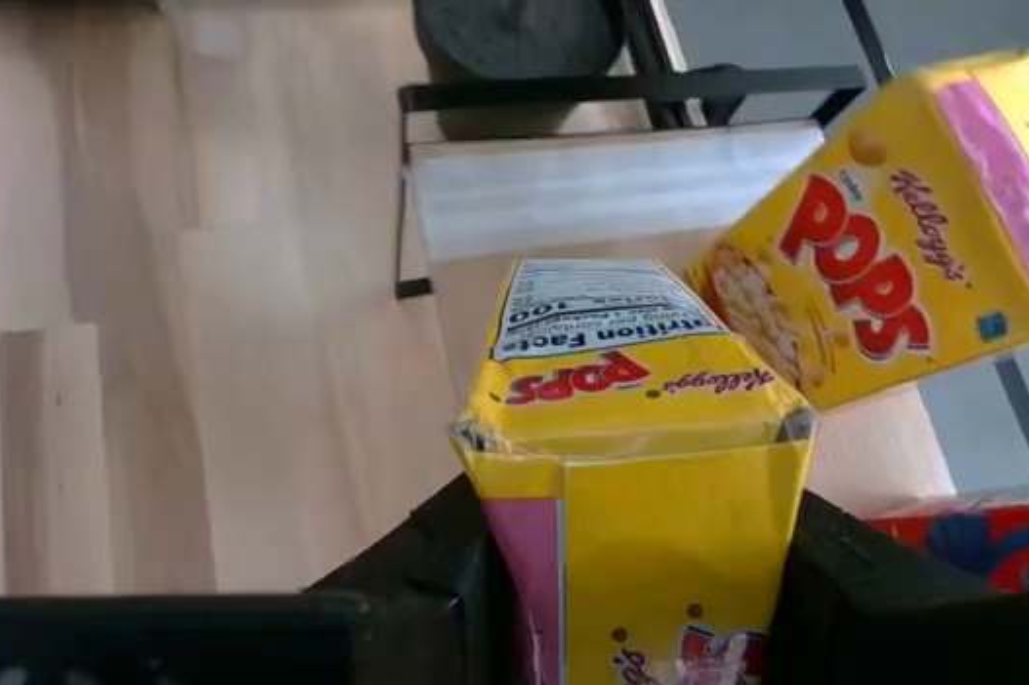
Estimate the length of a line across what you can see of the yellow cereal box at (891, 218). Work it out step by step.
Physical size ≈ 7.1 cm
Endpoints: (841, 131), (972, 358)
Size in the image = √((972 - 841)² + (358 - 131)²) = 262 px
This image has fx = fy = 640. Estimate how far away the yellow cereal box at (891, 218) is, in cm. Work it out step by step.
Depth = focal length · physical size / size in the image = 640 · 7.1 / 262 = 17.3 cm
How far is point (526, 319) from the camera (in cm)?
9.4
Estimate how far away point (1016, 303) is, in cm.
14.6
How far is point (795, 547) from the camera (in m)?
0.07
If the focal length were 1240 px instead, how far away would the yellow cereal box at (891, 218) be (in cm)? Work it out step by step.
Depth = focal length · physical size / size in the image = 1240 · 7.1 / 262 = 33.6 cm
